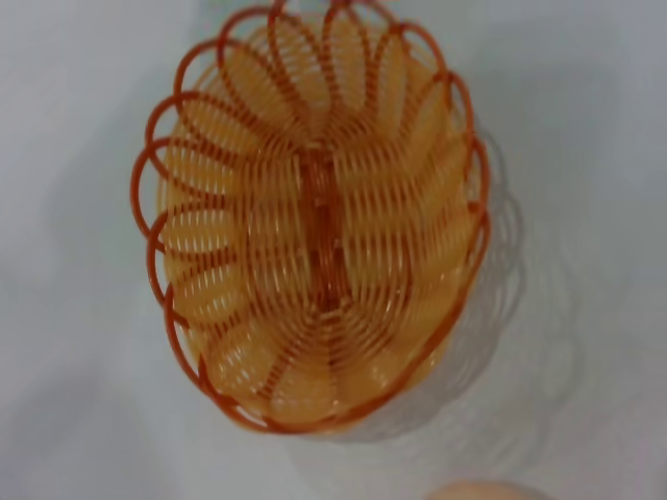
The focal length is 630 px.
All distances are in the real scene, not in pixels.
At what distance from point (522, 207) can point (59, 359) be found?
0.735 ft

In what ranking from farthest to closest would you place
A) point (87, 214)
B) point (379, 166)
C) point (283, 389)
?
1. point (87, 214)
2. point (379, 166)
3. point (283, 389)

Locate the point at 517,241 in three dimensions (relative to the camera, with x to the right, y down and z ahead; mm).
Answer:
(77, -5, 277)

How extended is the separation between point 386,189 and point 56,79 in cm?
21.7

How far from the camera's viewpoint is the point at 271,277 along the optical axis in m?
0.271

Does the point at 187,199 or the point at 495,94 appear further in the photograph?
the point at 495,94

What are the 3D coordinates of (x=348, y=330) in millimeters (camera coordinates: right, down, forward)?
(3, 32, 256)

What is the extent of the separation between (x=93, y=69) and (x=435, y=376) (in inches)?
10.23

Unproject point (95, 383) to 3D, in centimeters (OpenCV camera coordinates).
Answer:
(-11.1, 6.0, 28.9)

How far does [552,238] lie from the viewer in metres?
0.275

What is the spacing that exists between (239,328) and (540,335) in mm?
123

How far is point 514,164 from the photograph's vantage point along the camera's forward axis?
0.292 m

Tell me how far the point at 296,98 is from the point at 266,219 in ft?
0.198

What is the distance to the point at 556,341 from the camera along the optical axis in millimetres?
258

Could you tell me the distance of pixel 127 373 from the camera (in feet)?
0.945

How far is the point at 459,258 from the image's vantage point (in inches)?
9.25

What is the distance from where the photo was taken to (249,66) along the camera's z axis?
287mm

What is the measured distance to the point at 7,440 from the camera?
0.287 meters

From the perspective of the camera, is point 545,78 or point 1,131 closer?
point 545,78

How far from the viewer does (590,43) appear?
1.010 ft

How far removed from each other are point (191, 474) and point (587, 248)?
192mm

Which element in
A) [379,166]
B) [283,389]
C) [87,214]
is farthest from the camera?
[87,214]

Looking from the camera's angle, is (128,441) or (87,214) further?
(87,214)
